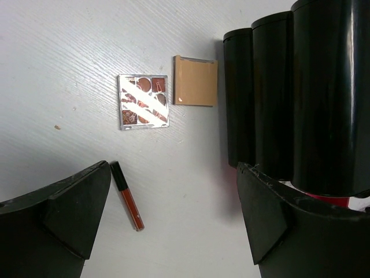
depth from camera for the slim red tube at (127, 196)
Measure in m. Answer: I'd estimate 0.302 m.
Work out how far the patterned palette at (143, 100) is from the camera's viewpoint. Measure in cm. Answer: It's 30.3 cm away.
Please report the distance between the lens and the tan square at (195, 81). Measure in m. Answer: It's 0.327 m away.
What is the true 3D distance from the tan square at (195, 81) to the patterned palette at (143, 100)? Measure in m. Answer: Somewhere around 0.082 m.
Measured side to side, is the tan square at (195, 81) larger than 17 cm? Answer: Nope
